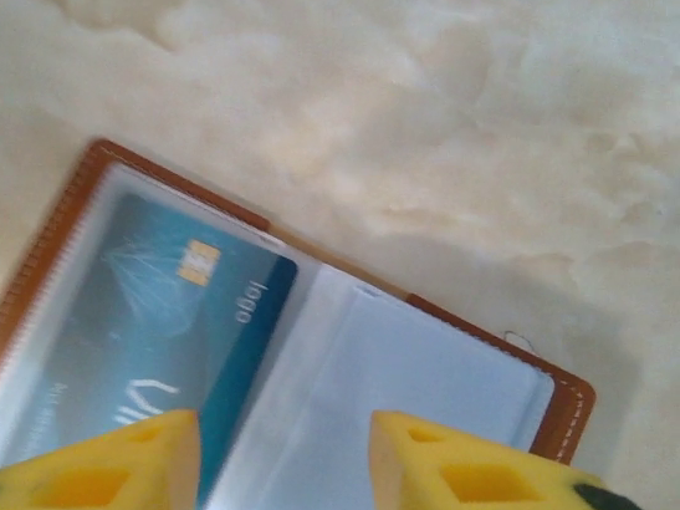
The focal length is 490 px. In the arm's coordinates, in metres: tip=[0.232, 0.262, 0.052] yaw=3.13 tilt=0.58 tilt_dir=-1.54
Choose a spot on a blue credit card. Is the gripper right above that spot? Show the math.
Blue credit card: at (170, 320)
Going straight down, the gripper lands at: (288, 401)
Error right in the picture ≈ -0.031 m
Error up in the picture ≈ 0.022 m
Picture right, in the arm's axes = (cos(yaw), sin(yaw)) = (cos(3.13), sin(3.13)) = (-1.000, 0.012)
Picture up, in the arm's axes = (-sin(yaw), cos(yaw)) = (-0.012, -1.000)
Move = error right * picture right + error up * picture up = -0.031 * (-1.000, 0.012) + 0.022 * (-0.012, -1.000) = (0.031, -0.022) m
Target = tip + move = (0.232, 0.262) + (0.031, -0.022) = (0.263, 0.240) m
Length of the move = sqrt(0.031^2 + (-0.022)^2) = 0.038 m
Lined up (within 0.02 m)? 0.038 >= 0.02, so no
